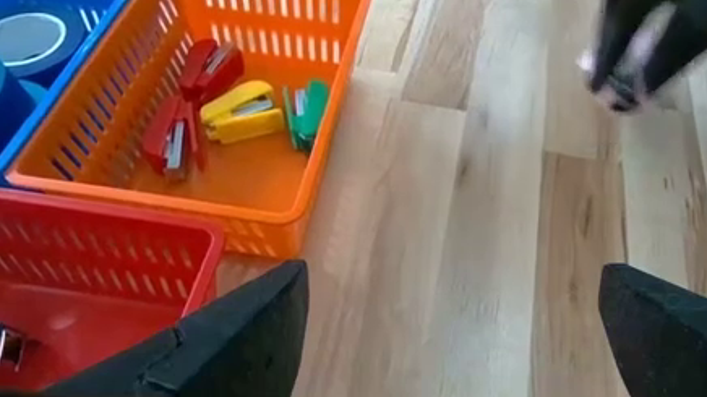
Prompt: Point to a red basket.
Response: (101, 258)

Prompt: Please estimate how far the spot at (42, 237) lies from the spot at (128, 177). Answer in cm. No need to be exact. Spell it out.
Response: Six centimetres

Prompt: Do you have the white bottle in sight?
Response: No

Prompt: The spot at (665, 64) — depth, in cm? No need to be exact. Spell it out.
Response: Twenty-five centimetres

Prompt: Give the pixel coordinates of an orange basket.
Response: (325, 23)

